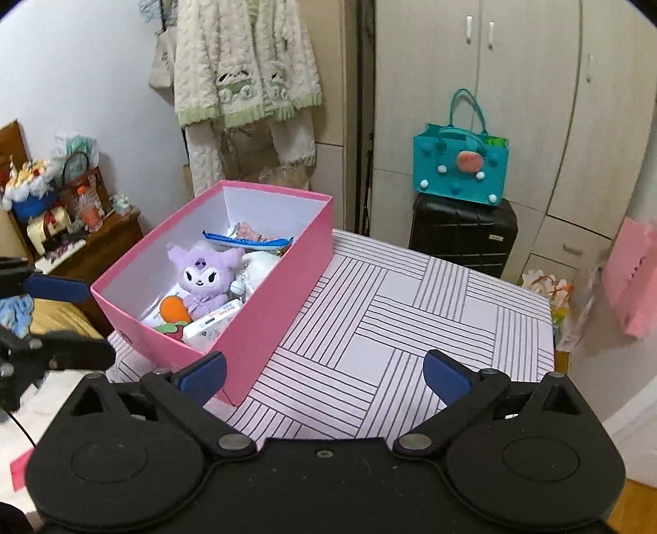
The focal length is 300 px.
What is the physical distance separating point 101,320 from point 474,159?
137.9 cm

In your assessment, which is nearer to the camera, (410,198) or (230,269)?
(230,269)

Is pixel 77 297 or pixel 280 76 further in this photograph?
pixel 280 76

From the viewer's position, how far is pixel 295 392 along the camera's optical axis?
1.055ft

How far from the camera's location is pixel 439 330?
1.246ft

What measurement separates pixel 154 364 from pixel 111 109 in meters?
1.299

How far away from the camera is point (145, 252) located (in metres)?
0.364

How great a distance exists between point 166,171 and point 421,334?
1.498m

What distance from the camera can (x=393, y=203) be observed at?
117.9 centimetres

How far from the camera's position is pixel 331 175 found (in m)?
1.354

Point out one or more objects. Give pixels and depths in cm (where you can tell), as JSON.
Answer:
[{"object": "black suitcase", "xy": [463, 234], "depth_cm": 89.2}, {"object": "striped tablecloth", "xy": [391, 328], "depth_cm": 38.4}, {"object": "orange carrot toy", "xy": [175, 309], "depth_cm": 36.9}, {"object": "white plush", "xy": [260, 267]}, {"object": "pink box", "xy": [287, 262], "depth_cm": 33.0}, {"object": "teal bag", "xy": [460, 163], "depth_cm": 77.7}]

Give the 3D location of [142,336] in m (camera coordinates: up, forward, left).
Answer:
(-0.053, 0.274, 0.187)

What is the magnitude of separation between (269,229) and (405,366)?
30.5cm

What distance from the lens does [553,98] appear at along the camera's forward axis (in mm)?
633

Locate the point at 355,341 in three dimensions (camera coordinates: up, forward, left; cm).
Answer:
(-6.9, 37.0, -3.9)

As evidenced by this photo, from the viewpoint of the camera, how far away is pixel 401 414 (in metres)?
0.297

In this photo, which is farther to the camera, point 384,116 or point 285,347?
point 384,116

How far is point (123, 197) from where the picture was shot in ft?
3.421
